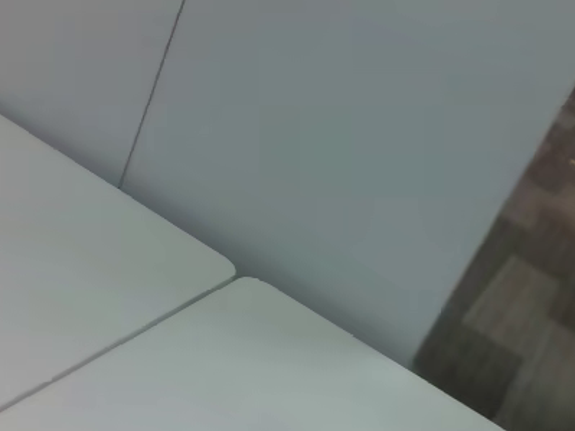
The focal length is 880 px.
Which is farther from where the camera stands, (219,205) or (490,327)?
(490,327)

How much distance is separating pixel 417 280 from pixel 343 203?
105mm

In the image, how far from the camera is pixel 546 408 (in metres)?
2.375

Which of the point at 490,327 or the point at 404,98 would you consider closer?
the point at 404,98

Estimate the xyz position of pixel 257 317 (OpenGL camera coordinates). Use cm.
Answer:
(-2.9, -9.7, -82.9)

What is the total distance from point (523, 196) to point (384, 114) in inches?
129.56

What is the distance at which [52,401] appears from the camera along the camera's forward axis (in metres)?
0.615

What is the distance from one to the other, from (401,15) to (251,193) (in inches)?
9.33

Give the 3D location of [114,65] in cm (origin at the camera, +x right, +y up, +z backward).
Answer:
(-18.6, 16.1, -95.1)

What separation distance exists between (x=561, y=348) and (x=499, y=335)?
0.226 m

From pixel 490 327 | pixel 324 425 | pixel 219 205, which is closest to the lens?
pixel 324 425

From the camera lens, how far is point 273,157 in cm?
90.2

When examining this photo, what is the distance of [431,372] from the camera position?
7.567 ft

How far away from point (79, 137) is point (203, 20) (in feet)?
0.690

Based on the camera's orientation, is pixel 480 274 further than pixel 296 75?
Yes

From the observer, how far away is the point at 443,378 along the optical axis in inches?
90.94

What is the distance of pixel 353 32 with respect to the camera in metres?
0.834

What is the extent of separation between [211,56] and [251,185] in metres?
0.136

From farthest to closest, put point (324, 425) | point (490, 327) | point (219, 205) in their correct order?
point (490, 327) → point (219, 205) → point (324, 425)

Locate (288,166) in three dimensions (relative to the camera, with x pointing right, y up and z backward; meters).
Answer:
(0.001, 0.050, -0.897)

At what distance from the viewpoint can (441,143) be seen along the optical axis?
0.829 meters

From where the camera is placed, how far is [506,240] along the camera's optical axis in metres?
3.421

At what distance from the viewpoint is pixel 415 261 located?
0.870 meters
